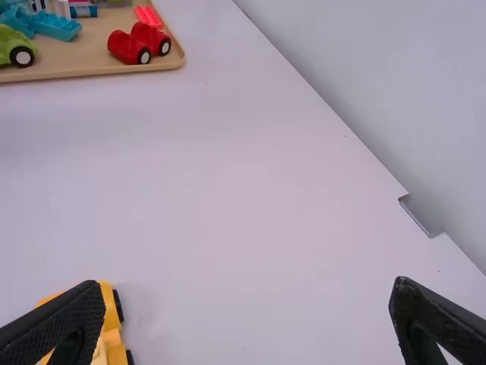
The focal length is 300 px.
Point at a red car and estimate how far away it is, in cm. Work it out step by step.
Position in the image: (134, 49)
Edge pixels: (112, 53), (166, 34)
Size in pixels = √((166 − 112)² + (53 − 34)²) = 57 px
Real size ≈ 9.0 cm
Distance from the camera = focal length × real size / size in pixels = 300 × 9.0 / 57 = 47.4 cm
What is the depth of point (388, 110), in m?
0.443
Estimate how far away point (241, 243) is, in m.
0.313
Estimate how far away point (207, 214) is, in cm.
32.6
